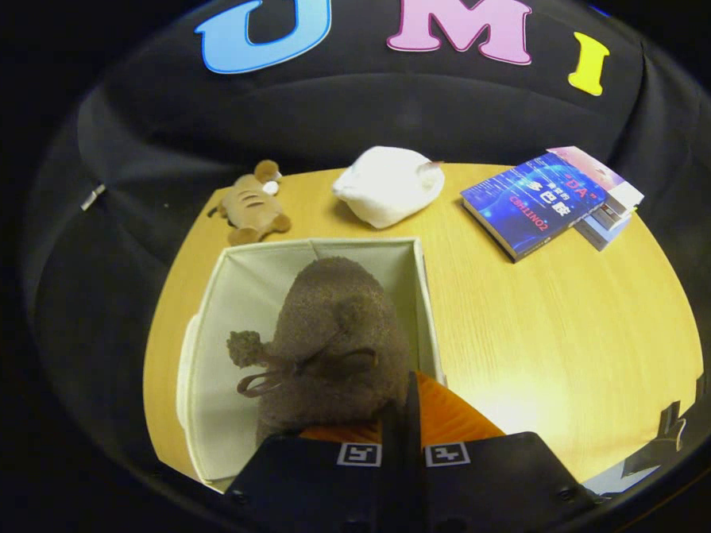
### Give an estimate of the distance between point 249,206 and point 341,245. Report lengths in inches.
12.3 in

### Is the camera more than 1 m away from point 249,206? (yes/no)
No

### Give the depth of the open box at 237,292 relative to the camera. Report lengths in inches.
9.5 in

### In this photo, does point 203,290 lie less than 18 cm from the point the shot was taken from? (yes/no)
No

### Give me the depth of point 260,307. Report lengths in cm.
26.6 cm

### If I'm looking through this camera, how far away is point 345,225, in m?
0.456 m

